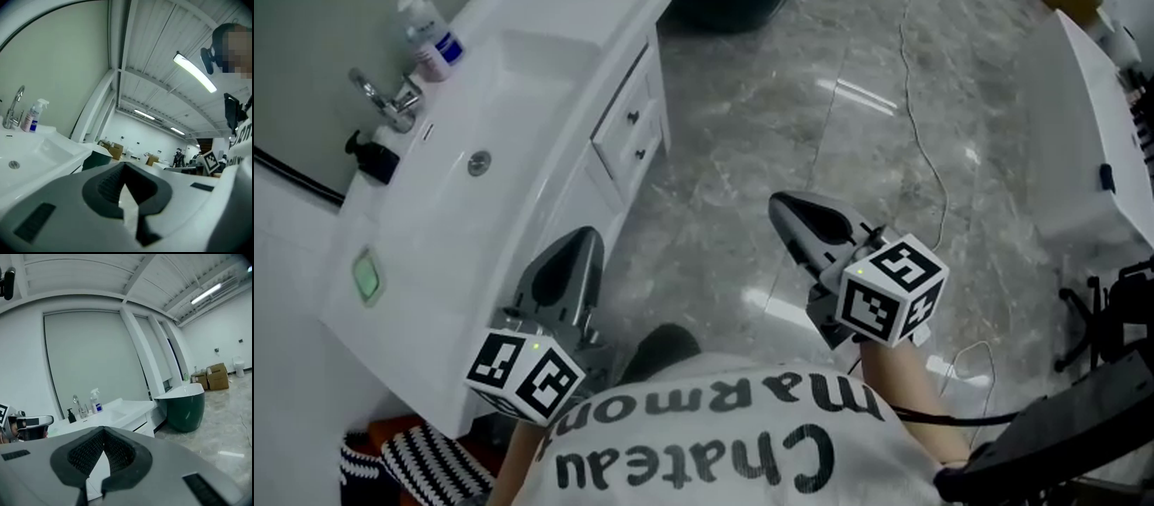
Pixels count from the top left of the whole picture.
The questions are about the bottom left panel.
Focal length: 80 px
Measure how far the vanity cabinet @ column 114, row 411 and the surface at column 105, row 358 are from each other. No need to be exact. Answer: Approx. 86 centimetres.
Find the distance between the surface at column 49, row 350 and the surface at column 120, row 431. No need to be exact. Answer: Approx. 133 centimetres.
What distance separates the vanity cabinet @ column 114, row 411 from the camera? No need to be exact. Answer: Approx. 78 centimetres.
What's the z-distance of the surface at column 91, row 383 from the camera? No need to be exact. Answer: Approx. 109 centimetres.
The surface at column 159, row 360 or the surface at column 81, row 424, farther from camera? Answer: The surface at column 159, row 360.
